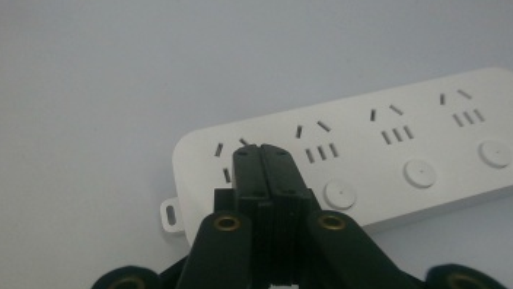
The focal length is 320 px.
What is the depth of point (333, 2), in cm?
25.2
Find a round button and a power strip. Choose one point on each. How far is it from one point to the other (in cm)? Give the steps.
Round button: at (420, 175), depth ~ 15.0 cm
Power strip: at (414, 151), depth ~ 15.7 cm
Offset across the image ~ 1.2 cm
Depth offset = 15.7 - 15.0 = 0.7 cm
Straight-line distance = sqrt(offset across the image**2 + depth offset**2) = sqrt(1.2**2 + 0.7**2) = 1.4 cm
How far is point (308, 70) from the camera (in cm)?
22.0
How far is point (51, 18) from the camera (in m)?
0.241
